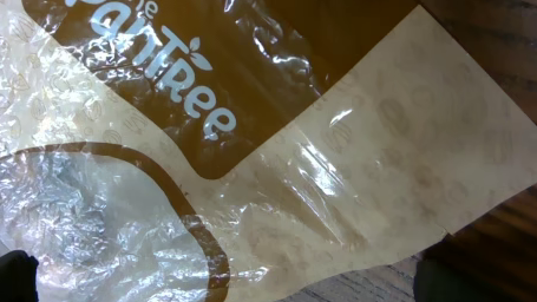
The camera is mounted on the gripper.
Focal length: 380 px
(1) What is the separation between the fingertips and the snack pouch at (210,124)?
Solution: 3.8 cm.
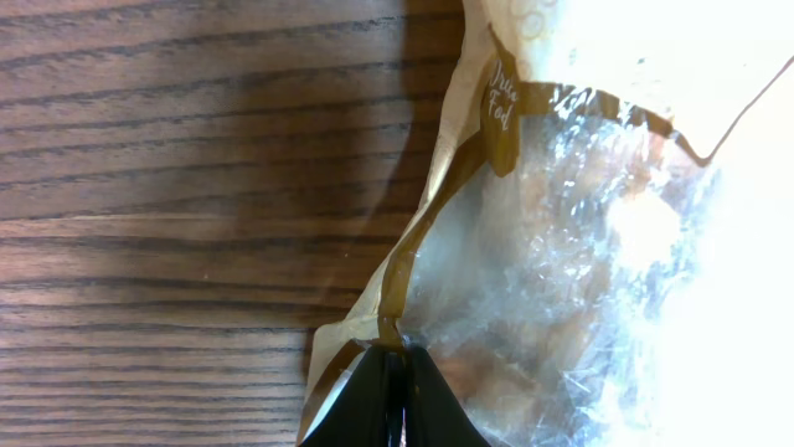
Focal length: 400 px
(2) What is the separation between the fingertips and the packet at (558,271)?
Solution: 4.5 cm.
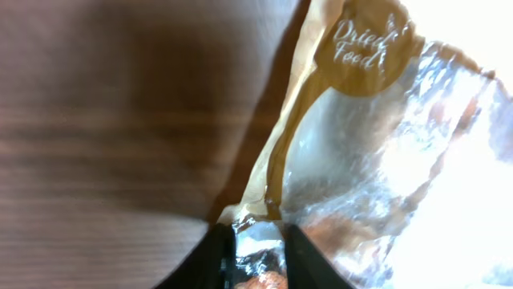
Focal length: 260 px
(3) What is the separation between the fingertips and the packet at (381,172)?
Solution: 5.6 cm.
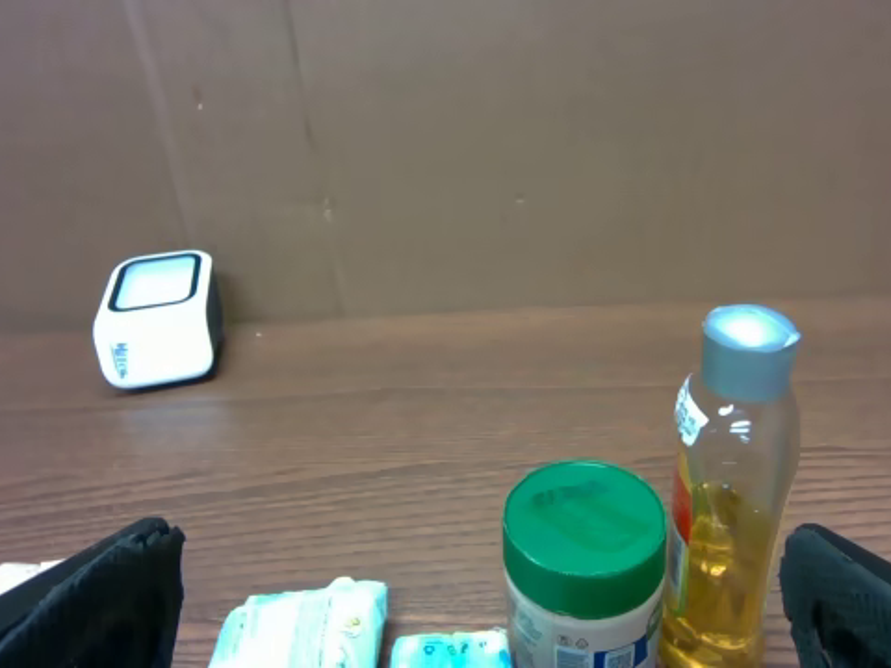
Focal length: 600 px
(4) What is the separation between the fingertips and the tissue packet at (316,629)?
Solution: 20.2 cm.
